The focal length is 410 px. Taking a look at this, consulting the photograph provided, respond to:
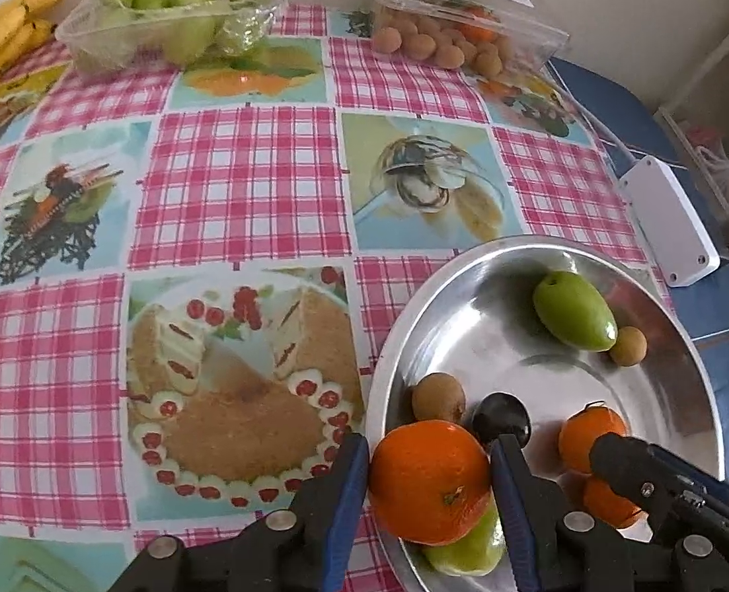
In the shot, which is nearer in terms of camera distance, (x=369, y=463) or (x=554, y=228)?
(x=369, y=463)

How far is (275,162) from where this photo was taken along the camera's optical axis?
0.233 m

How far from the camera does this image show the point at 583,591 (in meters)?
0.046

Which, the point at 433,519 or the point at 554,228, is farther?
the point at 554,228

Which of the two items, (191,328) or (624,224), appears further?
(624,224)

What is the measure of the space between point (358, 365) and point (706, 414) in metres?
0.223

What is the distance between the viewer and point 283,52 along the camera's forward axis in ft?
0.961

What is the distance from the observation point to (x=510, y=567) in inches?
6.01

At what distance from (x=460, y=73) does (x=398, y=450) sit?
1.137 feet

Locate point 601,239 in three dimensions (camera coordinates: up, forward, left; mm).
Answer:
(47, 268, -177)

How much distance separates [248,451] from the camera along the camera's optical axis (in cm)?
16.1

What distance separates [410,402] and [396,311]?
0.168 feet

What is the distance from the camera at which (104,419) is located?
0.153 metres

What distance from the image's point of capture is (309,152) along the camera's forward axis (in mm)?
241

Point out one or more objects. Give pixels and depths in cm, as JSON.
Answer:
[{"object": "pink checked tablecloth", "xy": [240, 170], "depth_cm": 22.5}, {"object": "brown longan", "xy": [628, 345], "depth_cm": 20.5}, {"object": "green mango", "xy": [574, 310], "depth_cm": 19.4}, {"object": "green fruit", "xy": [468, 548], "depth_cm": 12.9}, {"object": "steel bowl", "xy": [677, 361], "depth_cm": 20.3}, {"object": "kiwi", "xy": [437, 398], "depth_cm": 16.5}]

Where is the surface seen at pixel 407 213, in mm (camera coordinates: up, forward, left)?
(49, 235, -24)

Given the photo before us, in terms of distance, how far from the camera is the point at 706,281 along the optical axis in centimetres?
28.9

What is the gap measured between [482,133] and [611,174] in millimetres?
135
